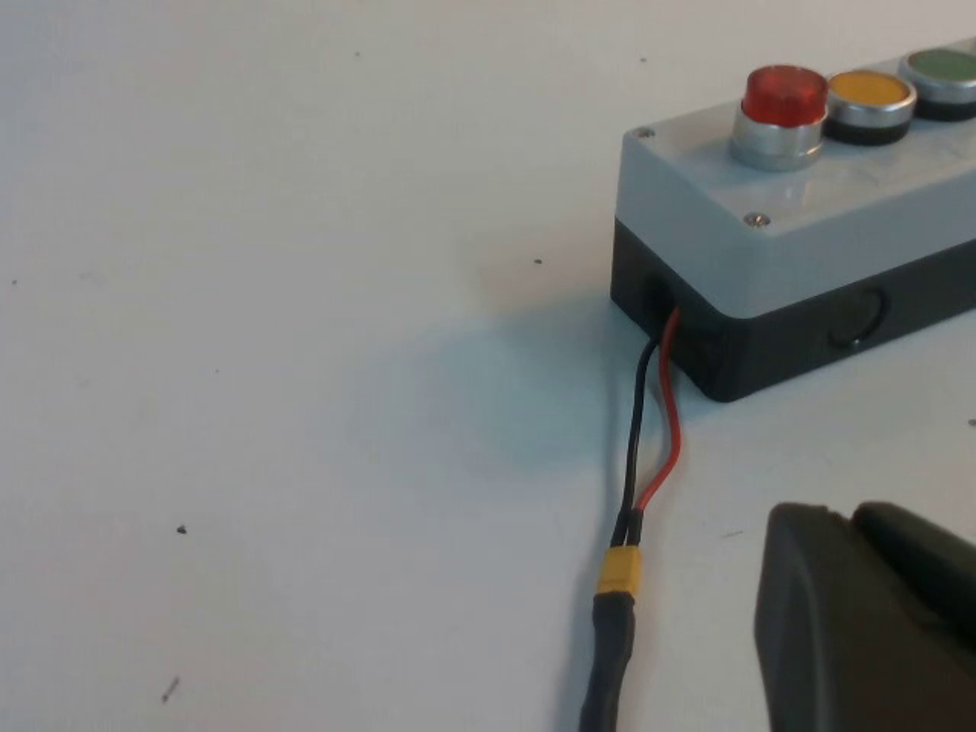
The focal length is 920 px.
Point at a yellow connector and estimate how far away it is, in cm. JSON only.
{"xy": [621, 563], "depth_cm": 25.1}
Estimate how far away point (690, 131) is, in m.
0.302
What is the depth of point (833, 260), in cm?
27.8
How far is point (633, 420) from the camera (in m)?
0.297
